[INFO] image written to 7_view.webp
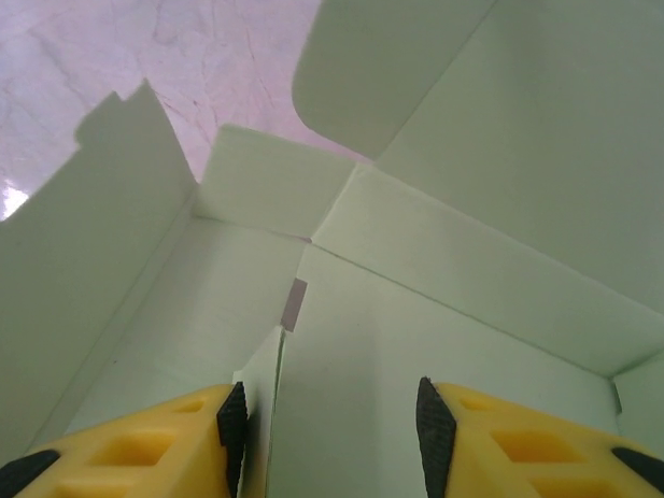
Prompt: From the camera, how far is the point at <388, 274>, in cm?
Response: 17.5cm

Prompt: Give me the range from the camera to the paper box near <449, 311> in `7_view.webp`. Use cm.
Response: 18.0cm

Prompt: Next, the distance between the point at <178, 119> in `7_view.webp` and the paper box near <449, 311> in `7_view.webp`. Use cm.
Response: 14.2cm

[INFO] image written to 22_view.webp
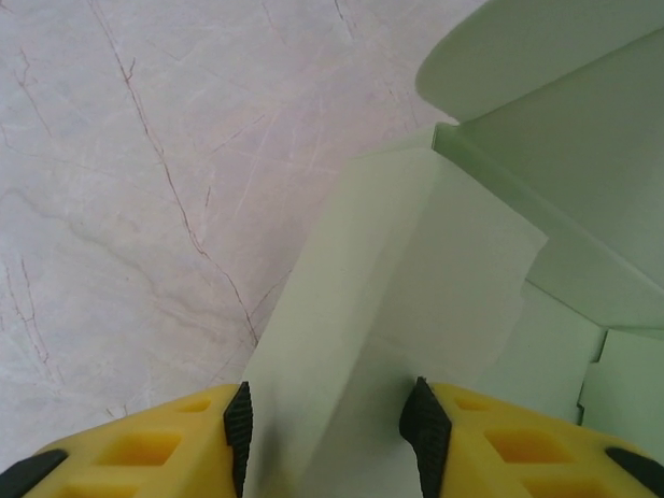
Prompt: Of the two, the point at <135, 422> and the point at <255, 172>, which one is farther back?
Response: the point at <255, 172>

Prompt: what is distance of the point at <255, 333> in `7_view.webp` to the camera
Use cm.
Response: 16.5cm

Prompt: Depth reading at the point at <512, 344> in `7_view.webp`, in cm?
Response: 18.2cm

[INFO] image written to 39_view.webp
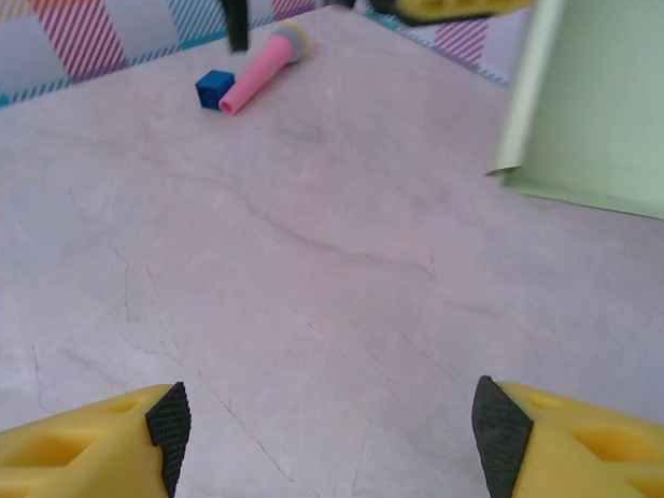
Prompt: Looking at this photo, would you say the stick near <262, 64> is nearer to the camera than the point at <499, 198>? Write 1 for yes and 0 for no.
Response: 0

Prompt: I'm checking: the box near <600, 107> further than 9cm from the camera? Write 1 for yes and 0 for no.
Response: 1

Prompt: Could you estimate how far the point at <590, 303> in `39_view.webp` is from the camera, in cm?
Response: 31.7cm

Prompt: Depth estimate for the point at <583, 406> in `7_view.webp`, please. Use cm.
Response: 18.0cm

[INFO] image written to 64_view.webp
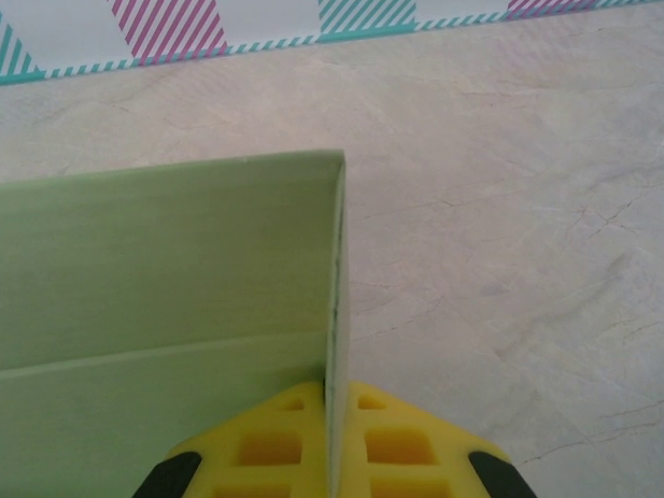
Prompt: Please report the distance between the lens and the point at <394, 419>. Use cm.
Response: 7.2cm

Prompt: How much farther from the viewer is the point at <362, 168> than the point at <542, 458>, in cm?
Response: 10.1cm

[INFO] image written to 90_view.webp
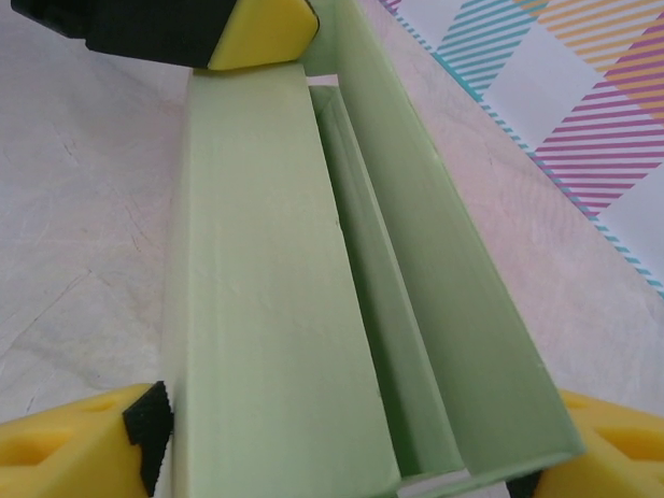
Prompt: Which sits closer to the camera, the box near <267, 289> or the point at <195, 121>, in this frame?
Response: the box near <267, 289>

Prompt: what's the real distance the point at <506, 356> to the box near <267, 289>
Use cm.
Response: 5.0cm

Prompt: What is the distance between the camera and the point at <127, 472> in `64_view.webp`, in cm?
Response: 10.9cm

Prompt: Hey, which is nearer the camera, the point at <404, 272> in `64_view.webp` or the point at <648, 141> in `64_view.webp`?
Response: the point at <404, 272> in `64_view.webp`

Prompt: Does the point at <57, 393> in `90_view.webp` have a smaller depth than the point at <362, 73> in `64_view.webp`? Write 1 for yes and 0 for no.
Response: 1

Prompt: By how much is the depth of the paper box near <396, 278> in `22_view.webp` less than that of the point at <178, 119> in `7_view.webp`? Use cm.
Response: 9.0cm

